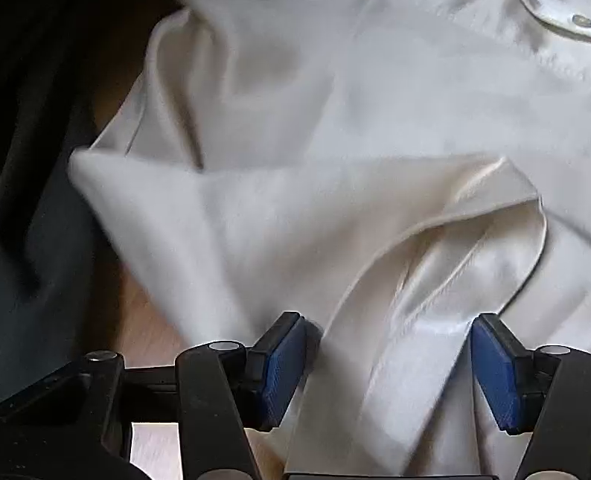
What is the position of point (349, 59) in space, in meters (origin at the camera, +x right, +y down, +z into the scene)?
(0.022, -0.077, 0.231)

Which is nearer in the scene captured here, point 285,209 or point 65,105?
point 285,209

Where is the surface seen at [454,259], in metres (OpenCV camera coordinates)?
(0.049, 0.006, 0.169)

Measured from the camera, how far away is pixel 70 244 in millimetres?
191

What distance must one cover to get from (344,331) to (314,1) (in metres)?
0.166

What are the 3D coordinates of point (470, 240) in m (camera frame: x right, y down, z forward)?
(0.055, 0.001, 0.171)

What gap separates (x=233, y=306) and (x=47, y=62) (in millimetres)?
140

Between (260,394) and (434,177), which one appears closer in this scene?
(260,394)

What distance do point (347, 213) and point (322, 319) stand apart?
0.033 m

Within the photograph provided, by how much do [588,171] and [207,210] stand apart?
144 mm

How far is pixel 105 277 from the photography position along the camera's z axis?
7.87 inches

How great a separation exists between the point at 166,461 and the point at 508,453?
10.0 centimetres

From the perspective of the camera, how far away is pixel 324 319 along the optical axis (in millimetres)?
160

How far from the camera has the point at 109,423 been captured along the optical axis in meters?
0.080

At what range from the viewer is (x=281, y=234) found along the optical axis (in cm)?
16.6

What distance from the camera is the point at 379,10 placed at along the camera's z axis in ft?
0.807

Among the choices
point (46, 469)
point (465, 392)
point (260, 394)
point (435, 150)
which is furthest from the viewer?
point (435, 150)

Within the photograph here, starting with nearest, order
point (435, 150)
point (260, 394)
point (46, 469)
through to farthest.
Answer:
point (46, 469) → point (260, 394) → point (435, 150)

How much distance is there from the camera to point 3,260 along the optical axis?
0.181 meters

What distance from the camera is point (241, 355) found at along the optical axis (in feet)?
0.352

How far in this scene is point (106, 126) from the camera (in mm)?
232

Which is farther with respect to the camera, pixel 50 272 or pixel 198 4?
pixel 198 4

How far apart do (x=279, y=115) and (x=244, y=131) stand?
0.015 meters
